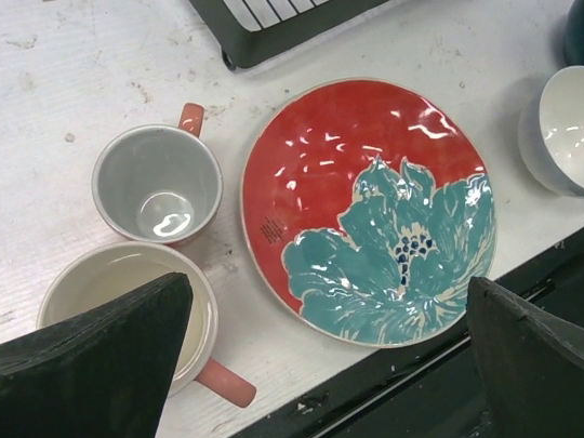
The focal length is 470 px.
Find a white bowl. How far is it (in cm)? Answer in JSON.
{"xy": [580, 124], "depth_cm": 44.3}
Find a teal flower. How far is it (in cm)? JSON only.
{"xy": [379, 278], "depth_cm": 37.1}
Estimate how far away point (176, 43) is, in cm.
36.8
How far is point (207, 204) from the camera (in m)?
0.298
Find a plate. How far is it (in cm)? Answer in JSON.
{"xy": [370, 213], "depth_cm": 38.1}
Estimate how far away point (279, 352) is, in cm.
34.7
